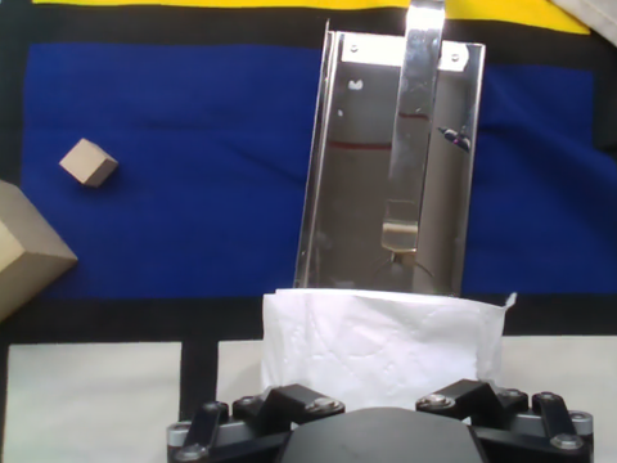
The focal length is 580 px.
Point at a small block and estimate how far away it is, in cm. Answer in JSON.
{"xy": [88, 162], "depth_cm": 33.5}
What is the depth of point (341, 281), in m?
0.349
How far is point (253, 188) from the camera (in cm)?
35.8
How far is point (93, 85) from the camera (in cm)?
36.0
